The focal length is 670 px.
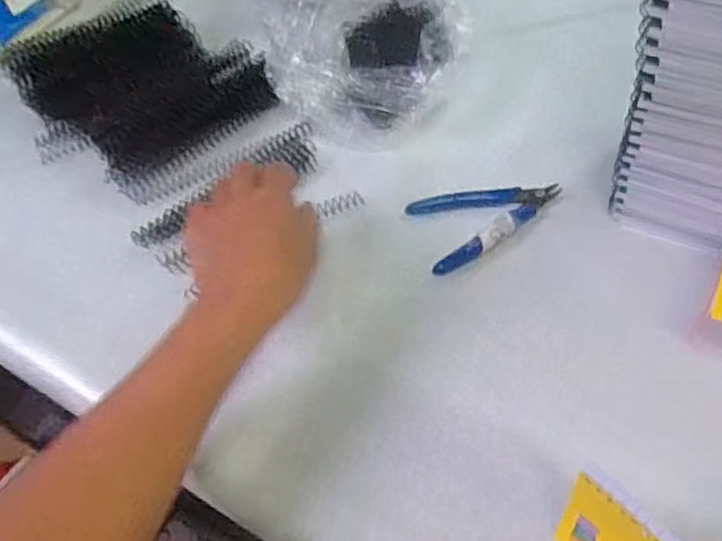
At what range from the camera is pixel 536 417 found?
1.336ft

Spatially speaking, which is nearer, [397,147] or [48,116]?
[397,147]

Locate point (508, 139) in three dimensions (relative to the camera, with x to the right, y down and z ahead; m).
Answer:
(0.129, -0.114, 0.566)

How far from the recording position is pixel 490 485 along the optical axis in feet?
1.27

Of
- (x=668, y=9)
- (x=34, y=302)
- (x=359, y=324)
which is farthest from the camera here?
(x=34, y=302)

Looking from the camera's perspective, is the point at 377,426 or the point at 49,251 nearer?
the point at 377,426

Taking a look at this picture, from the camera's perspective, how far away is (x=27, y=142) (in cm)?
61.5

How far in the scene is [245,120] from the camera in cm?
60.4

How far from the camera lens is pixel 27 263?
54.5 centimetres

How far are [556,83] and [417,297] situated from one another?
0.28 meters

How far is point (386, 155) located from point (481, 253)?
0.13 metres

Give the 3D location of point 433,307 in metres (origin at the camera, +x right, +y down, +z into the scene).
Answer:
(0.052, 0.026, 0.466)

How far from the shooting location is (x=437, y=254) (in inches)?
19.29

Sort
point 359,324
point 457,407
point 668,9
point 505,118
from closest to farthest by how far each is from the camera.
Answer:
point 668,9 → point 457,407 → point 359,324 → point 505,118

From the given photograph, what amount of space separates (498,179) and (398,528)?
0.29m

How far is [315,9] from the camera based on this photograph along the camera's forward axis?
24.25 inches

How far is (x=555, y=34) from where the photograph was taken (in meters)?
0.65

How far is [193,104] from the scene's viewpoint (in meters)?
0.61

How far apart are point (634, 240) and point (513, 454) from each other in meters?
0.19

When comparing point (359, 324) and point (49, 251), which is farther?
point (49, 251)

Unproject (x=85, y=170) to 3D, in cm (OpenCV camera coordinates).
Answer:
(-23.1, -8.6, 59.0)

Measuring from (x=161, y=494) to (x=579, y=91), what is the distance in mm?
481

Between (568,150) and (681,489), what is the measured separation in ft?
0.97
